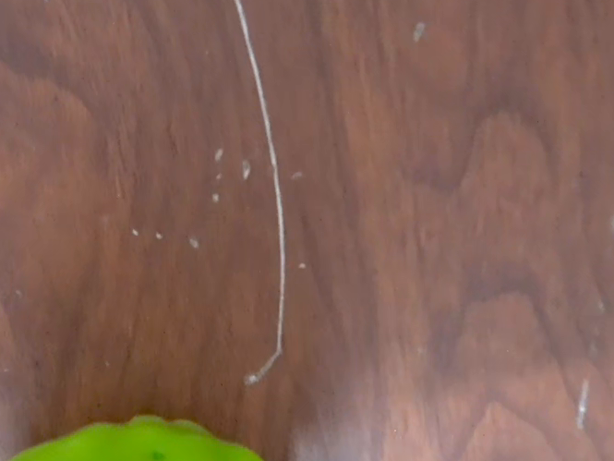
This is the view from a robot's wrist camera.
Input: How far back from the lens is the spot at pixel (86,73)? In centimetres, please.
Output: About 11.4cm.
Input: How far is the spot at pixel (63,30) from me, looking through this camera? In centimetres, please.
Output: About 11.2cm.
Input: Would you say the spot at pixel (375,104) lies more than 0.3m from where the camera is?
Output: No.
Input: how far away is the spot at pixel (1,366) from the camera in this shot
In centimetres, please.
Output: About 11.4cm.
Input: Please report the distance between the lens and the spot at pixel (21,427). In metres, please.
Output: About 0.116m.
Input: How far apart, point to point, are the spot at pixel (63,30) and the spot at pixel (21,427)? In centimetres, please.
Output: About 7.2cm.
